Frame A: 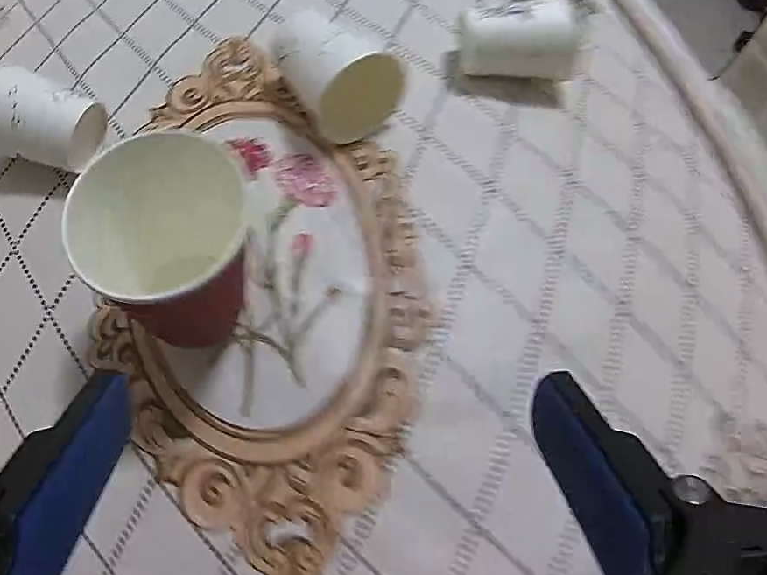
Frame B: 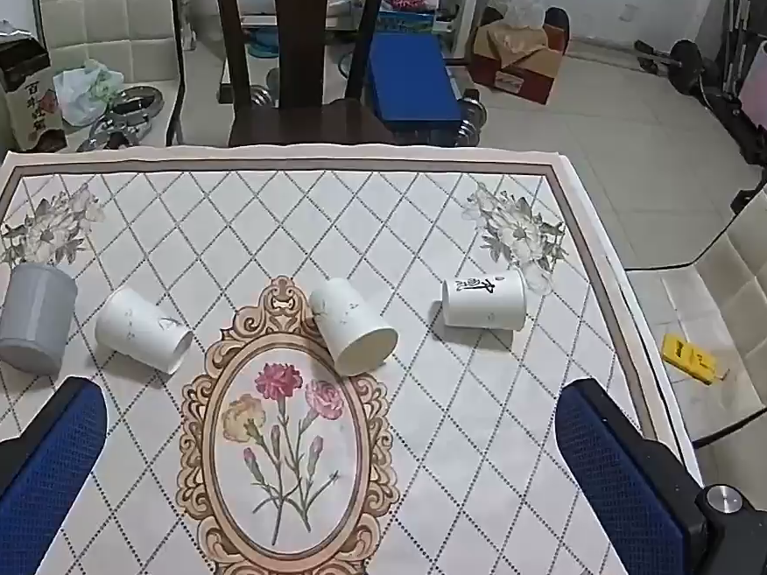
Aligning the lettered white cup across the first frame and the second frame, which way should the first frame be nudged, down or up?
Down.
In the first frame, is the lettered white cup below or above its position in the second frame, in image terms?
Above.
